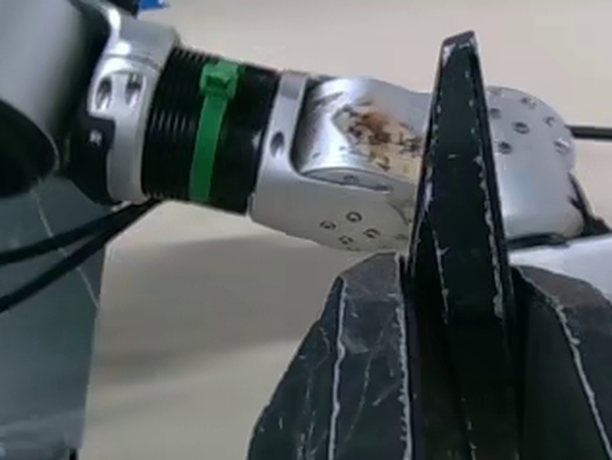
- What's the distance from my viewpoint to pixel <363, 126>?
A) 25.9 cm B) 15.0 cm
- A)
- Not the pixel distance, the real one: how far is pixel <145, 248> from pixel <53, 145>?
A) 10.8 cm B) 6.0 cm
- A)
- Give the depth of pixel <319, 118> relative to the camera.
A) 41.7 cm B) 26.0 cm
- B)
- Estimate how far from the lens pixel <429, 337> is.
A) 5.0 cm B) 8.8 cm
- B)
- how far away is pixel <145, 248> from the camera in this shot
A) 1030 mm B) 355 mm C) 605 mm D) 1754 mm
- B)
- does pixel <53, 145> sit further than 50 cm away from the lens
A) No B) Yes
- A)
